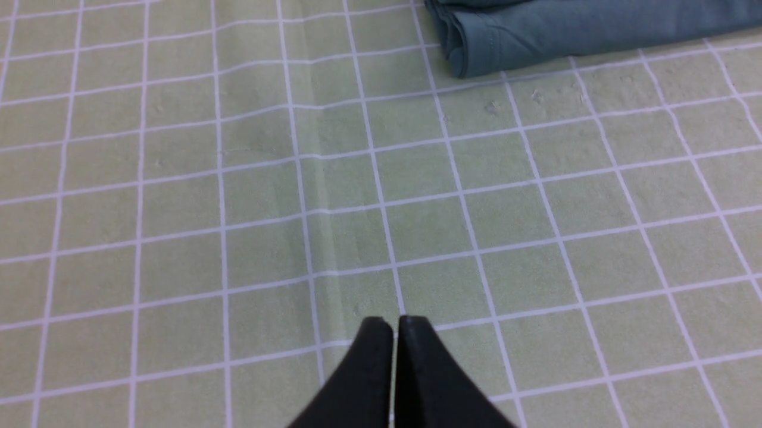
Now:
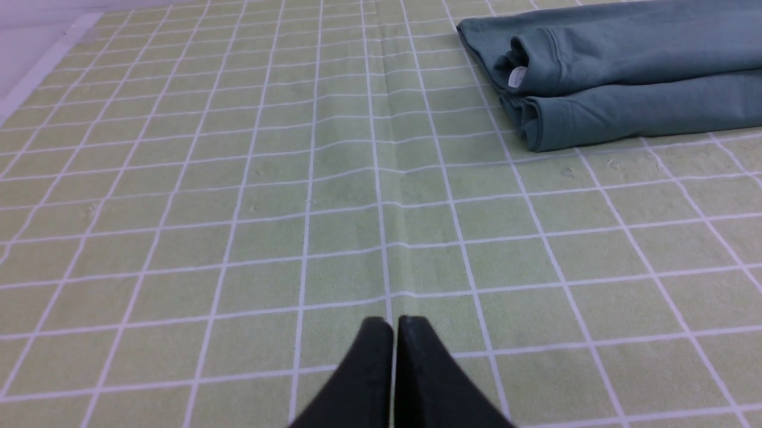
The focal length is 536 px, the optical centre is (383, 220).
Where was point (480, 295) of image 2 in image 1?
[399, 269]
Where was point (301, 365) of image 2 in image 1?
[232, 357]
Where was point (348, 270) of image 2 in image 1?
[269, 244]
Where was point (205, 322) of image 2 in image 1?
[130, 312]
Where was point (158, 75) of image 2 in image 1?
out of view
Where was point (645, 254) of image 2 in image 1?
[555, 214]
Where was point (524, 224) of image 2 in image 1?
[444, 180]
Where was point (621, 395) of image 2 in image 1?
[516, 370]
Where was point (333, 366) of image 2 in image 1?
[263, 357]
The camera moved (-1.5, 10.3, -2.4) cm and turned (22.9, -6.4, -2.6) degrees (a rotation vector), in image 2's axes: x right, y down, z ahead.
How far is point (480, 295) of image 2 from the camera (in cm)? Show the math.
Same point in image 1: (399, 269)
Lens distortion: small
With the camera's turn undone = (399, 269) rotated by (-22.9, 6.4, 2.6) degrees = (458, 511)
Shift in y = 511 - 295 = 216 px
Pixels from centre = 511 - 220 = 291 px
Depth = (focal length · move down - pixels from centre · move ahead) / shift = (536 · 10.3 - 291 · (-2.4)) / 216 = (5520.8 - (-698.4)) / 216 = 6219.2 / 216 = 28.8 cm
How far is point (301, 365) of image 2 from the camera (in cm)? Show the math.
Same point in image 1: (232, 357)
Lens distortion: small
With the camera's turn undone = (232, 357) rotated by (-22.9, 6.4, 2.6) degrees = (259, 611)
Shift in y = 611 - 365 = 246 px
Pixels from centre = 611 - 220 = 391 px
Depth = (focal length · move down - pixels from centre · move ahead) / shift = (536 · 10.3 - 391 · (-2.4)) / 246 = (5520.8 - (-938.4)) / 246 = 6459.2 / 246 = 26.3 cm
